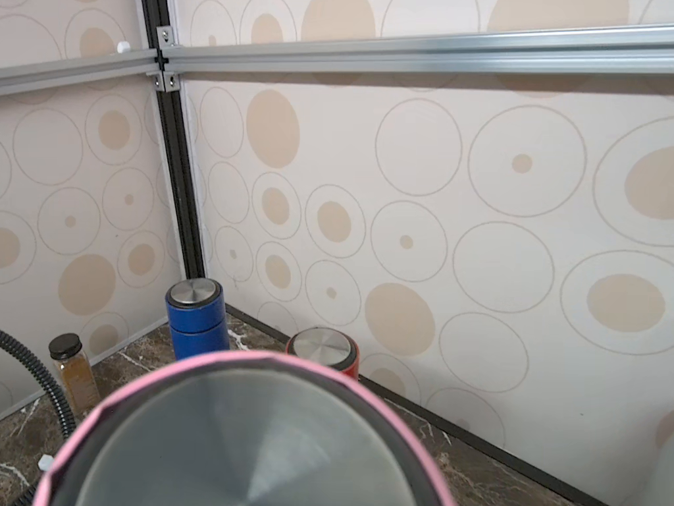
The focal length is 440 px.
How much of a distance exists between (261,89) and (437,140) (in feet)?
0.864

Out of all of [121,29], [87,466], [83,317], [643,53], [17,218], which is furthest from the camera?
[83,317]

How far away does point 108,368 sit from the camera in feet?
2.180

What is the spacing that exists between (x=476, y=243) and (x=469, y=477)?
25.6 cm

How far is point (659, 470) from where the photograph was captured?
1.342 ft

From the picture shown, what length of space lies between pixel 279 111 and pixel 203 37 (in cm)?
17.4

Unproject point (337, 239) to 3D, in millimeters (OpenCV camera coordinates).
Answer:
(-5, -17, 665)

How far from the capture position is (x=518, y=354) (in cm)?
57.2

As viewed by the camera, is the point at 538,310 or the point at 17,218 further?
the point at 17,218

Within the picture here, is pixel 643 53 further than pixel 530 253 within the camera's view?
No

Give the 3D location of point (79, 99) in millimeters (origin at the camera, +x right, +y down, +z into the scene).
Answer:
(-392, -221, 625)

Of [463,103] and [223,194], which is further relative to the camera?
[223,194]

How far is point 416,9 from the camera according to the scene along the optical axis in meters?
0.498

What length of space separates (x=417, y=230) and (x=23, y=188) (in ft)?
1.837

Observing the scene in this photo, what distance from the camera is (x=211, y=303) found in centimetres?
44.5

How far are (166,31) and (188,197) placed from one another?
0.854 ft

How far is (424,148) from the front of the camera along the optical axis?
546 mm

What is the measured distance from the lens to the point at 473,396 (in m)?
0.623

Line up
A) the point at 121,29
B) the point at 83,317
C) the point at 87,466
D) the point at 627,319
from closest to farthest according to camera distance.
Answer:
the point at 87,466 < the point at 627,319 < the point at 121,29 < the point at 83,317

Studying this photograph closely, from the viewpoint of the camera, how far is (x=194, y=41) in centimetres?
67.9

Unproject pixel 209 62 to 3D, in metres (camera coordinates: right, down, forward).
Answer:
(-0.189, -0.259, 0.640)

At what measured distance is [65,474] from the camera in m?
0.063
